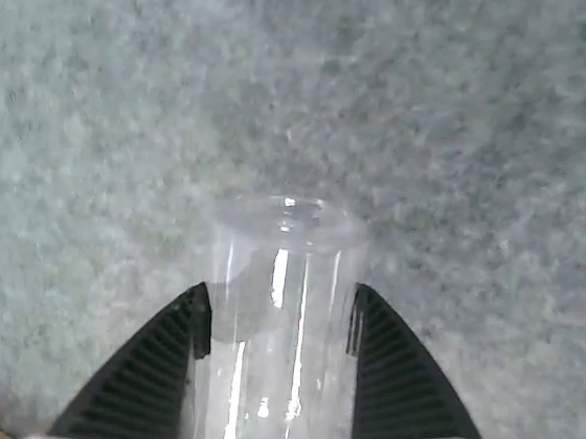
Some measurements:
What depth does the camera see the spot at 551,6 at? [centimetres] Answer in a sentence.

The distance between the lens and the spot at 551,6 is 12.2 centimetres.

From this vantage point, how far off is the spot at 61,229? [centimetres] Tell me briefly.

The spot at 61,229 sits 20.9 centimetres from the camera.

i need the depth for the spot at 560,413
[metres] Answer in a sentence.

From where the picture was taken, the spot at 560,413 is about 0.141 metres away.

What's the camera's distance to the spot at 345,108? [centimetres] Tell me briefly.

The spot at 345,108 sits 14.9 centimetres from the camera.

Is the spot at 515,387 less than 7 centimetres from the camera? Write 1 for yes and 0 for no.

0

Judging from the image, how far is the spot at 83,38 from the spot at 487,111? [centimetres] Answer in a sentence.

A straight line from the spot at 83,38 to the spot at 487,111 would be 14.8 centimetres long.

